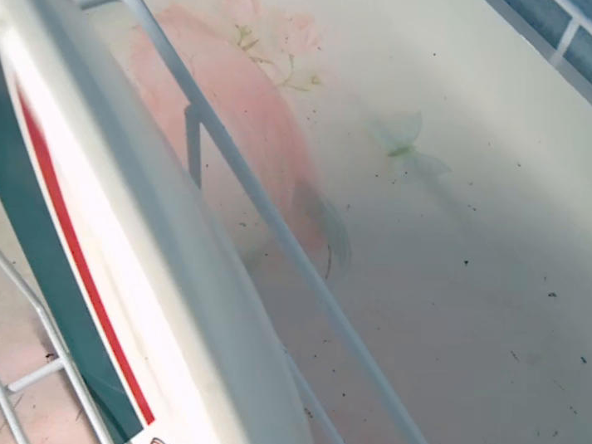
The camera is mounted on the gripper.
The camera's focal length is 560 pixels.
**Question:** The spot at pixel (474, 433) nearer to the lens than the spot at pixel (530, 202)?
[A] No
[B] Yes
**Answer:** [B]

**Question:** The spot at pixel (495, 276) nearer to the lens than the spot at pixel (49, 263)?
[A] No
[B] Yes
**Answer:** [A]

**Question:** The spot at pixel (528, 393) nearer to the lens than the spot at pixel (437, 92)?
[A] Yes
[B] No
**Answer:** [A]

**Question:** Based on this photo, what's the distance between the spot at pixel (460, 56) and the spot at pixel (528, 393)?
[A] 19.5 cm
[B] 30.9 cm
[C] 12.3 cm
[D] 48.8 cm
**Answer:** [A]

**Question:** Find the depth of the spot at pixel (460, 56).
[A] 57.7 cm
[B] 35.0 cm
**Answer:** [B]

